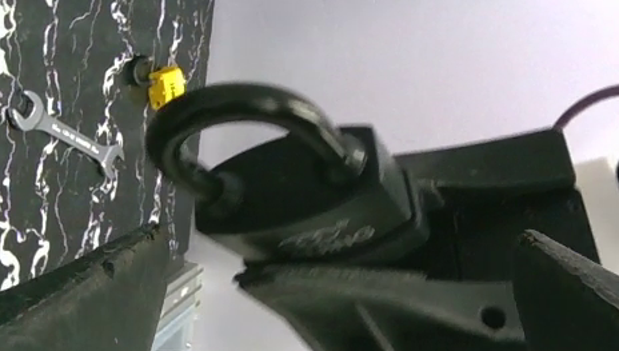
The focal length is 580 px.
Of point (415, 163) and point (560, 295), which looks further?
point (415, 163)

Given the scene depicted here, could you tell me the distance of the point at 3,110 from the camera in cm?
48.5

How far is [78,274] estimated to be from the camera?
0.109m

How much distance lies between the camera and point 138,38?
659mm

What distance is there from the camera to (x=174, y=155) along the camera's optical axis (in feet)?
0.419

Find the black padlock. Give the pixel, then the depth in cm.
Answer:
(319,207), 14.3 cm

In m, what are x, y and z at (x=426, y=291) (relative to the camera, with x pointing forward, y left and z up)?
(0.179, -0.037, -0.036)

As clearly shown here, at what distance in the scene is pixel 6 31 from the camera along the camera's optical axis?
47.1 cm

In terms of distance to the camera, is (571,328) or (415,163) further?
(415,163)

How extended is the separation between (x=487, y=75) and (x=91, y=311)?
0.767 meters

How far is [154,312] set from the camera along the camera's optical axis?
0.144m

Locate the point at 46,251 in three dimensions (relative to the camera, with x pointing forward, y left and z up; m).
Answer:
(0.572, 0.253, -0.073)

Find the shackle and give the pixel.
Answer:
(238, 106)

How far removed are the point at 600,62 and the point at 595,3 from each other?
0.079 metres

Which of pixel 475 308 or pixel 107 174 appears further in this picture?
pixel 107 174

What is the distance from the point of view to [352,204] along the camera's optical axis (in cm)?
14.4

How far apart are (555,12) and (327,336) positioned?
71.2 cm

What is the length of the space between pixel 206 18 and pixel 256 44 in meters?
0.087

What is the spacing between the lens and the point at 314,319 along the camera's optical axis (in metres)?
0.185
